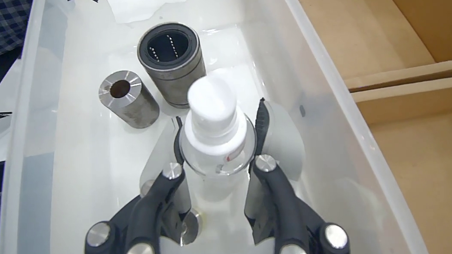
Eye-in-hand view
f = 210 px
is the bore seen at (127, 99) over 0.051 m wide No.
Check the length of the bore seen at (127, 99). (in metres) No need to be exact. I'd guess 0.06 m.
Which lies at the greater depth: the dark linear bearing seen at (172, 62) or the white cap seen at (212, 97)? I think the dark linear bearing.
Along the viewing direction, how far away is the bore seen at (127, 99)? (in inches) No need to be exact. Maybe 7 in.
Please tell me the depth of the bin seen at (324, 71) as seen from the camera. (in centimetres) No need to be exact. The depth is 12 cm.
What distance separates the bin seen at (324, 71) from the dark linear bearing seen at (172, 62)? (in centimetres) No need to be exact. It comes to 11 cm.
